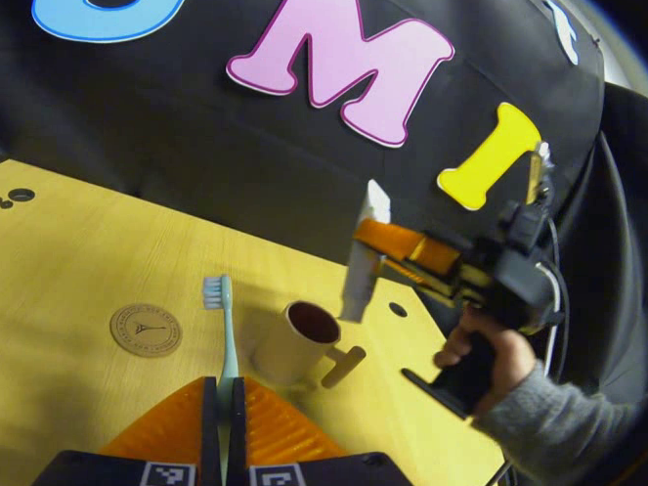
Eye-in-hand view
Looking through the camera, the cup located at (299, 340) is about 32.7 centimeters away.
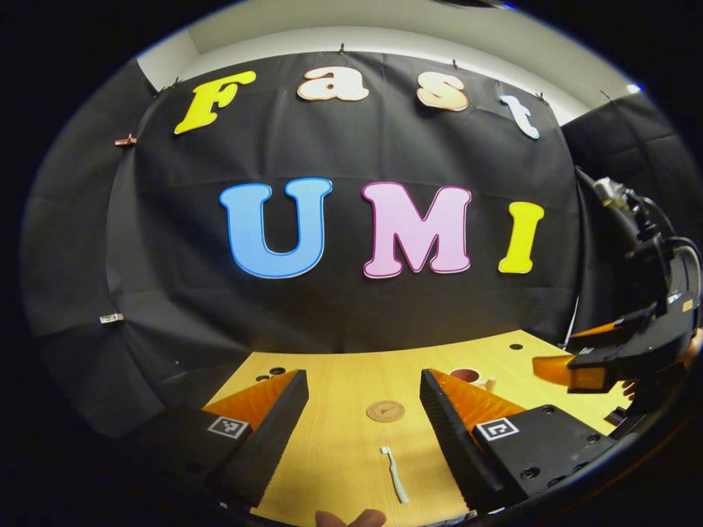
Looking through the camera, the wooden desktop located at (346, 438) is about 36.6 centimeters away.
